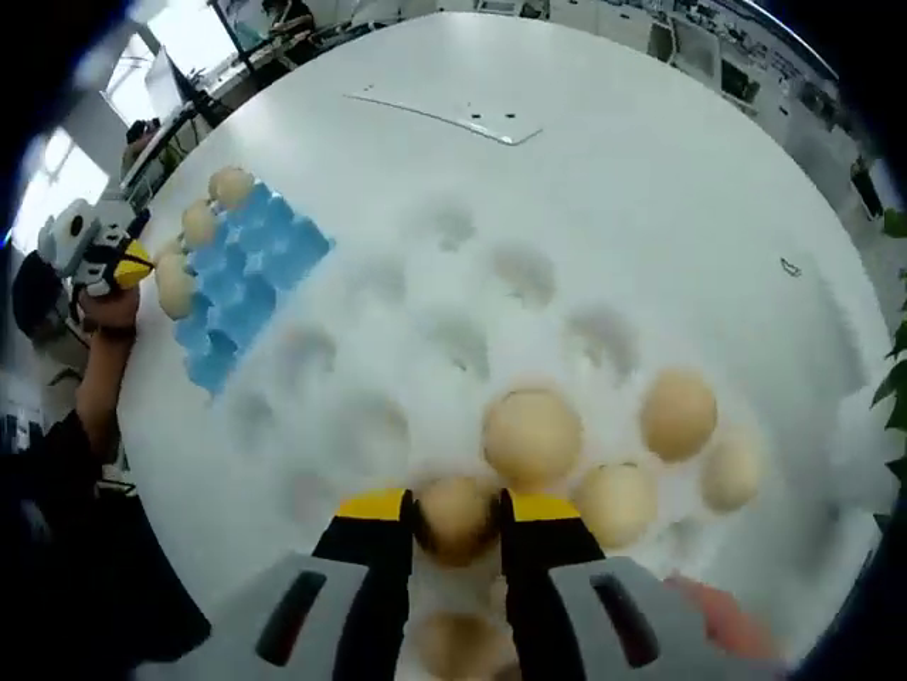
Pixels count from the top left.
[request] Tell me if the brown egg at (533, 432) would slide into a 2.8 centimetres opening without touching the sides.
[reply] No.
